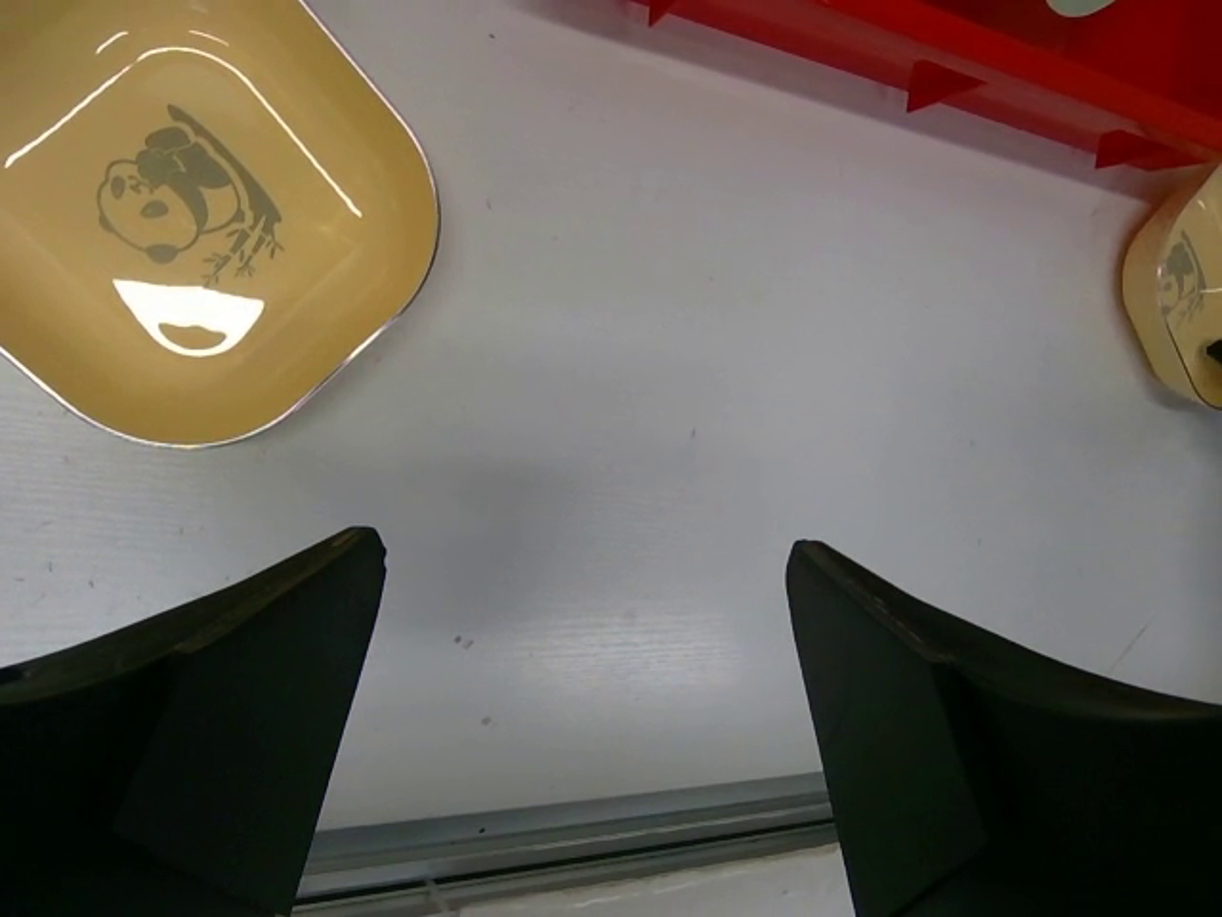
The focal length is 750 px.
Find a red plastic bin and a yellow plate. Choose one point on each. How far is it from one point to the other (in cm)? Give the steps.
Red plastic bin: at (1121, 85), depth ~ 33.0 cm
Yellow plate: at (1173, 262), depth ~ 48.0 cm
Offset in the image plane ~ 14.2 cm
Depth offset = 48.0 - 33.0 = 15.0 cm
Total distance = sqrt(offset in the image plane**2 + depth offset**2) = sqrt(14.2**2 + 15.0**2) = 20.7 cm
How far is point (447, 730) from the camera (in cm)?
33.0
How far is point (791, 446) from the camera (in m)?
0.380
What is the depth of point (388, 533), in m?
0.307
